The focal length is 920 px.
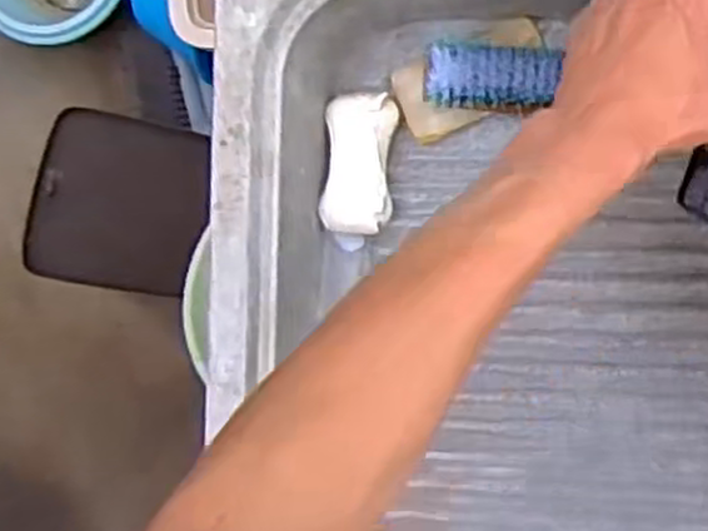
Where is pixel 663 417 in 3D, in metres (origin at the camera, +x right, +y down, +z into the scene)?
(0.188, 0.093, 0.538)

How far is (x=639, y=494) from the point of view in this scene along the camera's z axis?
538mm

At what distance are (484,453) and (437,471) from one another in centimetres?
3.1

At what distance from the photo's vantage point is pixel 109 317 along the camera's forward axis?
60.89 inches

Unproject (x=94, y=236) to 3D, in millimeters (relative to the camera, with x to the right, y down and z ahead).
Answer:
(-249, -32, 979)

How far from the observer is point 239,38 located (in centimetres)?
54.9

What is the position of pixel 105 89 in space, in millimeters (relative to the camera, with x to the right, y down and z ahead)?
(-381, -282, 1546)

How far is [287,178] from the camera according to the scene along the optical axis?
56.9cm

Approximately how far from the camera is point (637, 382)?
545 mm

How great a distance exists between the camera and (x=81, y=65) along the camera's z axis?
1.547 meters

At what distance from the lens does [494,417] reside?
1.878ft

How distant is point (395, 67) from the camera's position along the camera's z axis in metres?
0.619

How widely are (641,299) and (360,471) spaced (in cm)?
30.9

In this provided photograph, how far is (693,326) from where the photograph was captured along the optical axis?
21.12 inches
